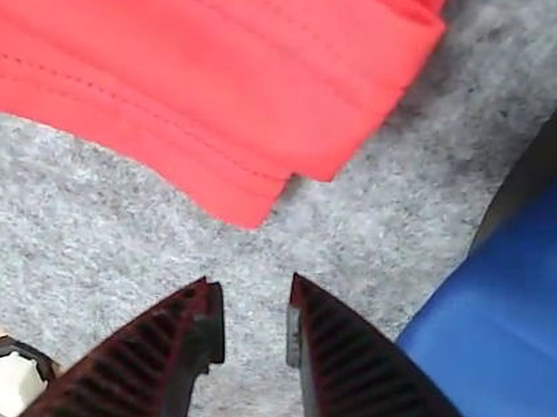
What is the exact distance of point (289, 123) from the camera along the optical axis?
0.391 feet

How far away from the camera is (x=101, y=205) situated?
6.99 inches

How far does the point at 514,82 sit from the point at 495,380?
6.5cm

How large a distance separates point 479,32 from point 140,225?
0.11 meters

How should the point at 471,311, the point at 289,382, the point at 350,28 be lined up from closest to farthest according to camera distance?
the point at 350,28 < the point at 471,311 < the point at 289,382

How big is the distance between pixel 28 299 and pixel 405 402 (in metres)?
0.16

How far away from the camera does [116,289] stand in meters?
0.20

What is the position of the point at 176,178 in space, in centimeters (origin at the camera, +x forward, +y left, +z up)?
(14.9, 2.5, 0.7)

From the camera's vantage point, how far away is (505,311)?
4.95 inches

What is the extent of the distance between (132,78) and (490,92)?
76mm

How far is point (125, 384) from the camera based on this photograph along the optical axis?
98 mm

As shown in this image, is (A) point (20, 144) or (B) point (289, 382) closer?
(A) point (20, 144)

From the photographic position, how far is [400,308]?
0.596 feet

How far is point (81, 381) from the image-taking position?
9.8 cm

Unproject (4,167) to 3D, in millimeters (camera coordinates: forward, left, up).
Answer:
(175, 79, 12)

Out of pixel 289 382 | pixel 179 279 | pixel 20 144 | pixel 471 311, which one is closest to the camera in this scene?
pixel 471 311

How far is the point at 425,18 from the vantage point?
0.10 meters

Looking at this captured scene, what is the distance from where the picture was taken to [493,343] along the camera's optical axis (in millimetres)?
131

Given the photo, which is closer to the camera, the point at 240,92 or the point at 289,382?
the point at 240,92

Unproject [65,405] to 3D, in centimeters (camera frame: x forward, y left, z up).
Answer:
(9.2, 3.3, -3.0)

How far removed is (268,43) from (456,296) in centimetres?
6.5

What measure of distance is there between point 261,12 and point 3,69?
0.229 ft

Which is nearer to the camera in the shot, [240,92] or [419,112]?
[240,92]
